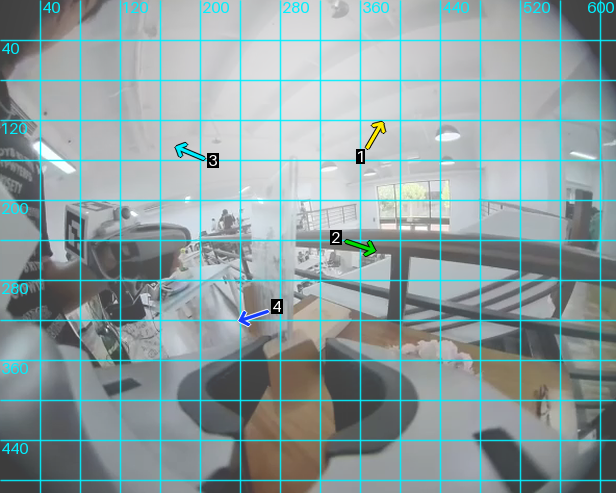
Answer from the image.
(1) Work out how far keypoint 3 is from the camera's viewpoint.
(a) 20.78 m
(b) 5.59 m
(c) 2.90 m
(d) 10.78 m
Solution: c
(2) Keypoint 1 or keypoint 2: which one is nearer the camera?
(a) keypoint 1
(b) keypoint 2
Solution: b
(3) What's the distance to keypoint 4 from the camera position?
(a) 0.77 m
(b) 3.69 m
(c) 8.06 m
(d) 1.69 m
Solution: d
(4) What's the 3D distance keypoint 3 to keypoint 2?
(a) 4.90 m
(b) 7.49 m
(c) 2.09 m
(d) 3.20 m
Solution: a
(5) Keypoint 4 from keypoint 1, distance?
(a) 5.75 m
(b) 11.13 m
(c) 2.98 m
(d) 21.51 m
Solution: a
